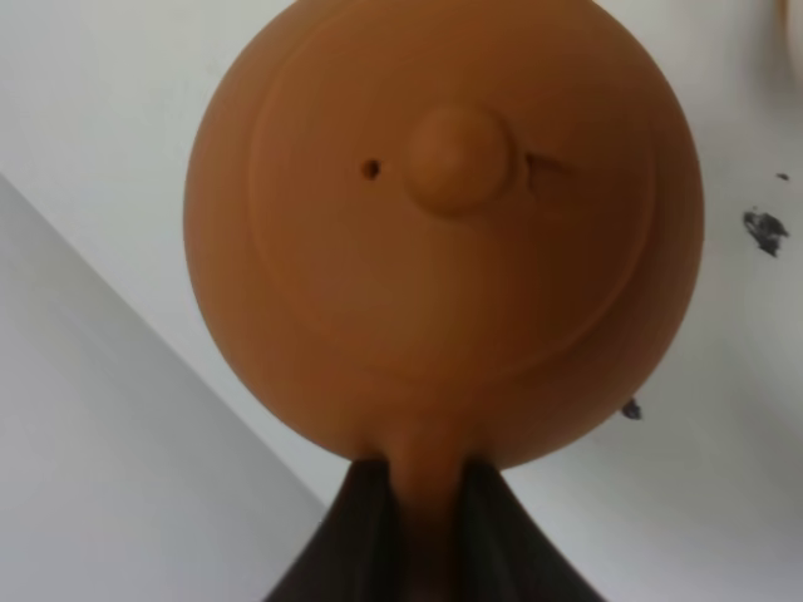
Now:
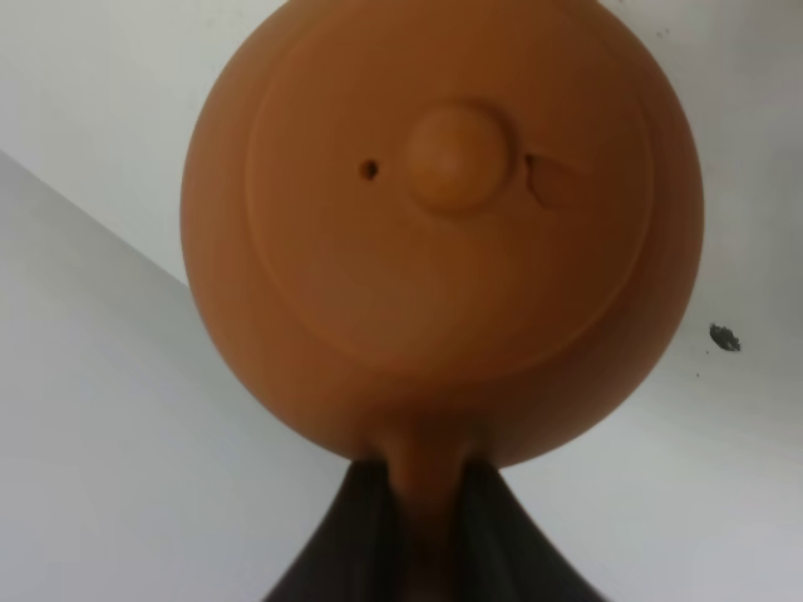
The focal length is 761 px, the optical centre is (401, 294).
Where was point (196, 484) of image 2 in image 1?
[55, 466]
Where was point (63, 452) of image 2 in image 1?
out of view
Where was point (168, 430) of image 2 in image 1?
[37, 404]
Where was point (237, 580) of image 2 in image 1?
[80, 572]
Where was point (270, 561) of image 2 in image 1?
[119, 558]
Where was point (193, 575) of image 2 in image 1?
[33, 560]
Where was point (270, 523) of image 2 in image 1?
[127, 519]
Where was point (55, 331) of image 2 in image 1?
out of view
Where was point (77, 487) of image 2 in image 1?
out of view
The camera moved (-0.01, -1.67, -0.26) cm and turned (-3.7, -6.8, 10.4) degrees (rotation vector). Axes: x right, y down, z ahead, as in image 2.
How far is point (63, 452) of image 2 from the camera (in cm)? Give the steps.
Match in image 1: out of view, so can't triangulate
Depth by eye ≈ 44.5 cm
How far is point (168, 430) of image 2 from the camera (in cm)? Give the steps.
Match in image 1: (37, 404)
Lens distortion: small
Corrected for the turn = (37, 404) rotated by (3.7, 6.8, -10.4) degrees = (164, 403)
Shift in y = 403 - 430 = -27 px
Pixels from centre = 403 - 294 = 109 px
Depth = (focal length × move down - pixels from centre × move ahead) / shift = (761 × (-1.67) - 109 × (-0.26)) / (-27) = (-1270.87 - (-28.34)) / (-27) = -1242.53 / (-27) = 46.0 cm
